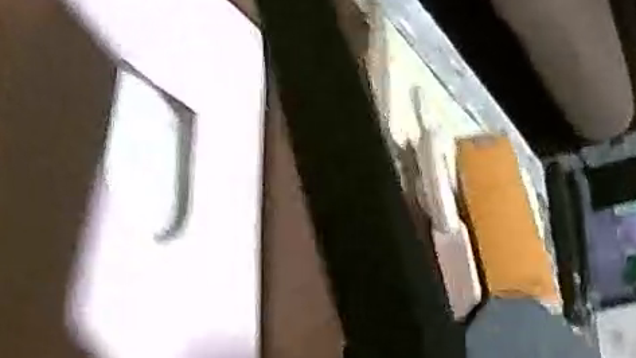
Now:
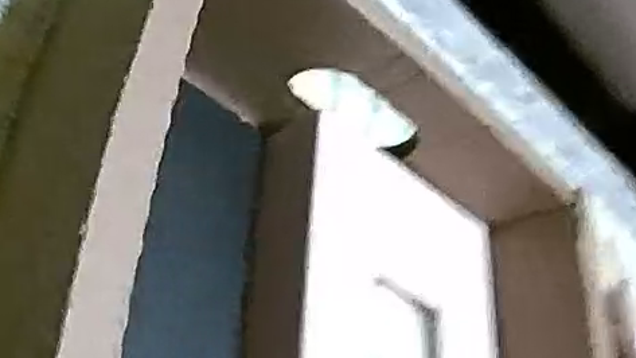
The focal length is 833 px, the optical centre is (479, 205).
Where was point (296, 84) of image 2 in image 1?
out of view
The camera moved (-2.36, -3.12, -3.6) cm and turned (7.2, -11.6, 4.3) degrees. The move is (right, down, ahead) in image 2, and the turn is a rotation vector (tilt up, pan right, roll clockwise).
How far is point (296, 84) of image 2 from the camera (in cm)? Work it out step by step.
Same point in image 1: out of view, so can't triangulate
Depth by eye ~ 28.4 cm
